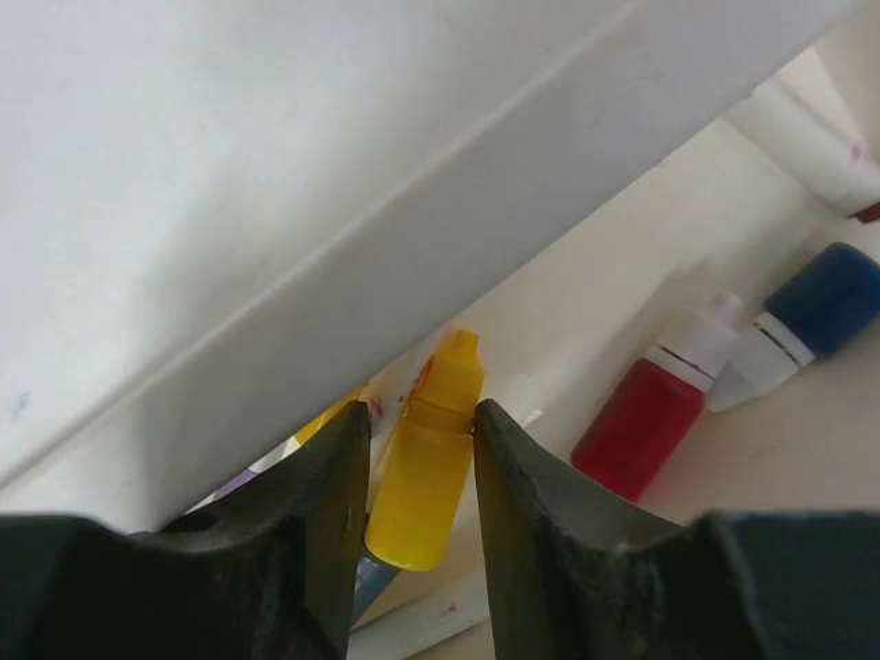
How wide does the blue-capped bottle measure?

0.018 m

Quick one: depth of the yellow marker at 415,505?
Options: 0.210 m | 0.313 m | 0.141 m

0.141 m

